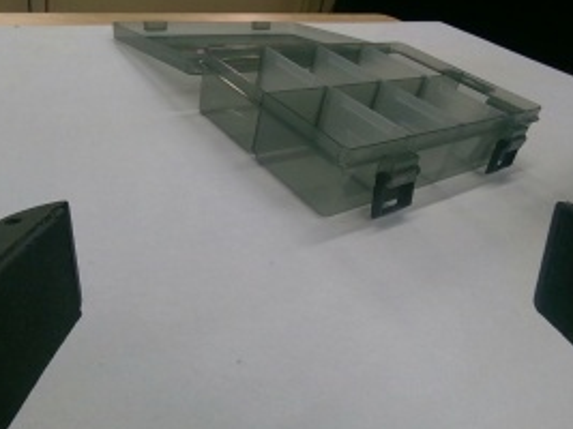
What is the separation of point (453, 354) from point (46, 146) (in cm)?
21.5

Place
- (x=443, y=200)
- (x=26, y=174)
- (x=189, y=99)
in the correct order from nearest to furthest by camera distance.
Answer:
(x=26, y=174), (x=443, y=200), (x=189, y=99)

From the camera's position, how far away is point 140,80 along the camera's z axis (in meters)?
0.323

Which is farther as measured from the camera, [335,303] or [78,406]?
[335,303]

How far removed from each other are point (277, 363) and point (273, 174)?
0.401 ft

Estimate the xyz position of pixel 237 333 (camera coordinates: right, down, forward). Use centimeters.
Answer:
(-1.8, 4.3, 16.7)

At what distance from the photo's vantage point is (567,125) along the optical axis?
437mm

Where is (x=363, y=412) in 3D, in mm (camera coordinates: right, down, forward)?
(25, 65, 154)

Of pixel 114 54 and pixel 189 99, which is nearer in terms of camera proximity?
pixel 189 99

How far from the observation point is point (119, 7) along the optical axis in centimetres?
148.9

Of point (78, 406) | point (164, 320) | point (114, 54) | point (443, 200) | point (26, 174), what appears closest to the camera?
point (78, 406)

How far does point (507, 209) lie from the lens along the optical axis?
0.285m

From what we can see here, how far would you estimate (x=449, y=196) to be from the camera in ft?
0.927

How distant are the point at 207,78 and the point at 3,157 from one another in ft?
0.408

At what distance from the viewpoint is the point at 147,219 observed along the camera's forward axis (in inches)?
8.09

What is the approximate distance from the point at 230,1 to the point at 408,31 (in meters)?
1.263

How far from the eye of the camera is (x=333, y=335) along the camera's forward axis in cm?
17.7

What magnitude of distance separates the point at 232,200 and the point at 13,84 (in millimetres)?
169

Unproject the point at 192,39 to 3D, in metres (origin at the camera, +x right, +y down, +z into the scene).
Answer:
(-0.084, -0.156, 0.406)

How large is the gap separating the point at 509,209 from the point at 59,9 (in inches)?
60.02

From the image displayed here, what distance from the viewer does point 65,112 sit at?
0.873 feet

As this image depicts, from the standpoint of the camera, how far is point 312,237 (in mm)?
223
